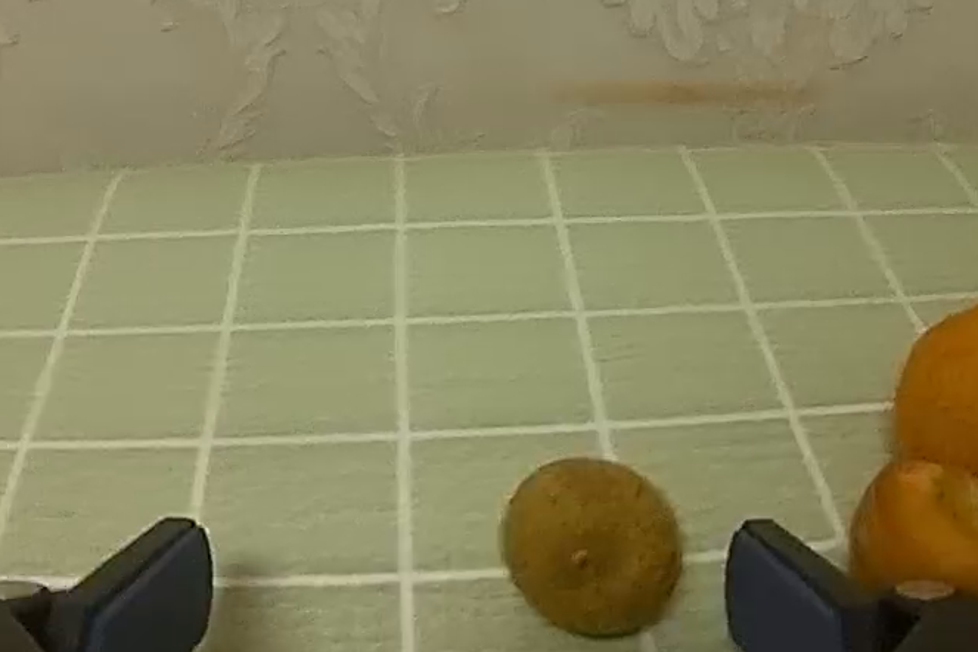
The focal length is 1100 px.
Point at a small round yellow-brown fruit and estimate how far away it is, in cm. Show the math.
Pixel: (589, 531)
Endpoints: (503, 546), (679, 546)
Size in the image = 679 - 503 = 176 px
Physical size ≈ 2.6 cm
Distance from the camera = focal length · physical size / size in the image = 1100 · 2.6 / 176 = 16.2 cm
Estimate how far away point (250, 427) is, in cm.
20.6
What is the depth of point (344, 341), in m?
0.23
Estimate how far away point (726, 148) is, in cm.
32.3
